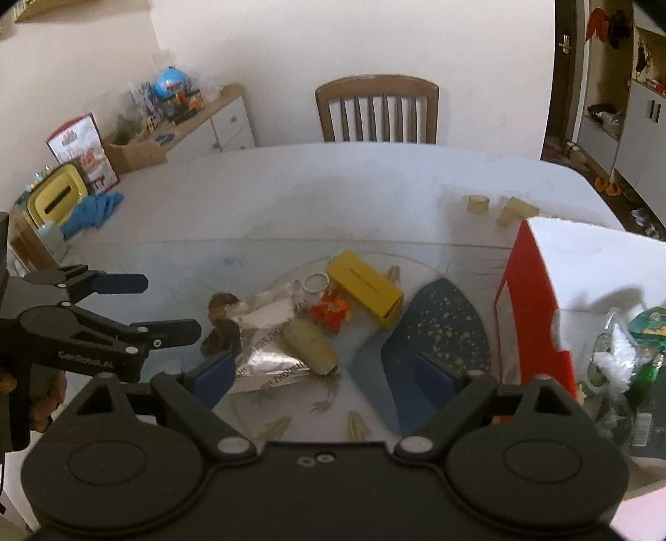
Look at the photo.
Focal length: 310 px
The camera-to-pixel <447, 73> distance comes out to 91.8 cm.
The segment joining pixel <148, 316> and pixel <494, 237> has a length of 44.6 cm.
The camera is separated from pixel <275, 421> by 23.9 cm.
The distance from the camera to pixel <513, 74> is 83.7 cm.
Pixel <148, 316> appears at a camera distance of 33.8 cm.
